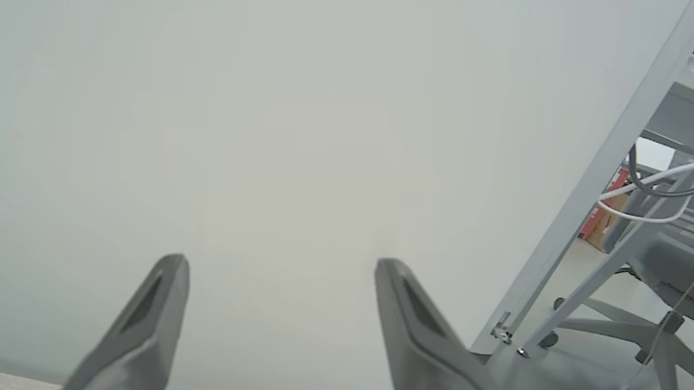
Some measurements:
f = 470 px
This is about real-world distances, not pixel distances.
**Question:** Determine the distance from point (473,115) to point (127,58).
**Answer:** 32.3 centimeters.

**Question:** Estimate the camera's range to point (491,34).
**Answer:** 44.9 centimeters.

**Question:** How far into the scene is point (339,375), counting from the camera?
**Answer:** 57.0 centimeters.

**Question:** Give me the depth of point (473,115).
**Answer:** 47.2 centimeters.

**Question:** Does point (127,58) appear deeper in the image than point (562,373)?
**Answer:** No.

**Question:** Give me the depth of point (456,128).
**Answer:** 47.5 centimeters.

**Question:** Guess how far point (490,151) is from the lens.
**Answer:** 48.8 centimeters.

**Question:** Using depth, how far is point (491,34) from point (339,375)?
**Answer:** 40.3 centimeters.

